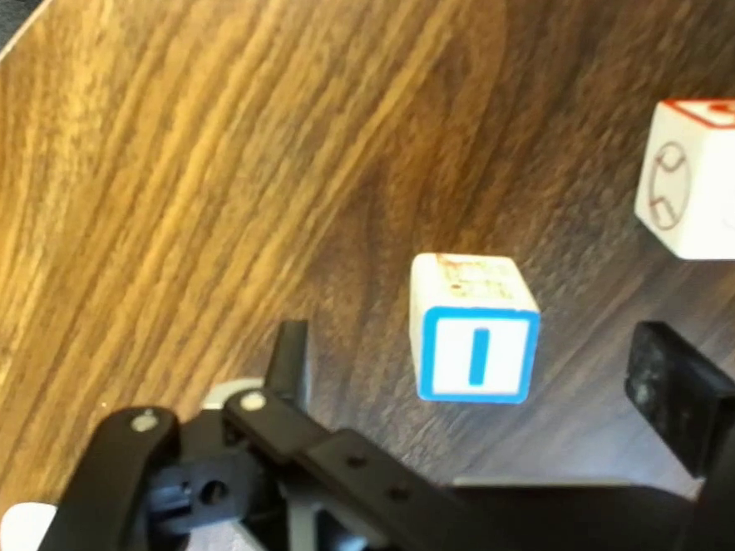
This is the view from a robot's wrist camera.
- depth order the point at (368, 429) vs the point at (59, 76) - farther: the point at (368, 429)
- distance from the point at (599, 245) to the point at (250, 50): 4 inches
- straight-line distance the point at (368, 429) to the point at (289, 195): 3 inches
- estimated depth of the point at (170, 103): 6 inches
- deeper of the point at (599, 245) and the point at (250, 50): the point at (599, 245)
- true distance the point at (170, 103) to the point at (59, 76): 1 inch
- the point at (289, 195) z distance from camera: 7 inches
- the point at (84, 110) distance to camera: 6 inches
